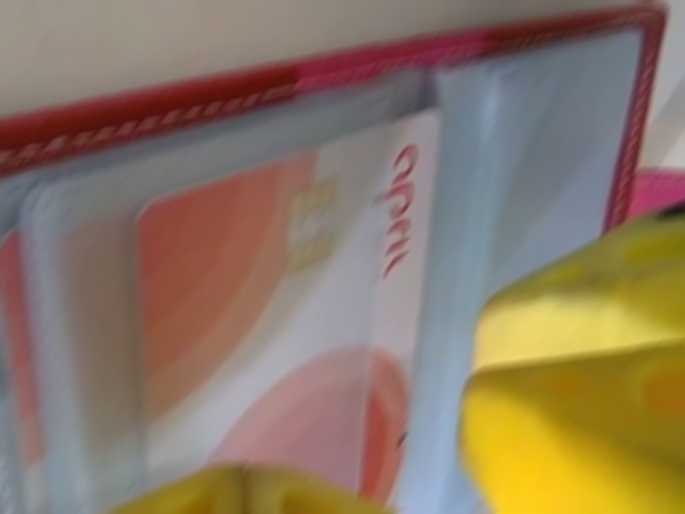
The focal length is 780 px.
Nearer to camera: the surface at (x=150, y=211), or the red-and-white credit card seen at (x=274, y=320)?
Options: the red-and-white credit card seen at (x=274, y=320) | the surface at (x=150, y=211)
the surface at (x=150, y=211)

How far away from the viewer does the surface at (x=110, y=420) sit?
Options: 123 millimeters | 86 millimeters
86 millimeters

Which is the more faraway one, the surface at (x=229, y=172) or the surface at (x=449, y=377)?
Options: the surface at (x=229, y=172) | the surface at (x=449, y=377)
the surface at (x=449, y=377)

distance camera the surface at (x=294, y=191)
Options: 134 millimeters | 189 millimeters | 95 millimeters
95 millimeters

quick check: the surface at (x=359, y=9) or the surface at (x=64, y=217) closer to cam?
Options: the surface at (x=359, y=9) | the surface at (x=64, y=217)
the surface at (x=64, y=217)

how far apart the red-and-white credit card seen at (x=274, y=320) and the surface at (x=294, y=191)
17 millimeters

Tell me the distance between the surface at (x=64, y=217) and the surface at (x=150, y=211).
10 millimeters

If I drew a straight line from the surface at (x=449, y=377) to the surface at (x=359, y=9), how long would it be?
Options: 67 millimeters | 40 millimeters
67 millimeters

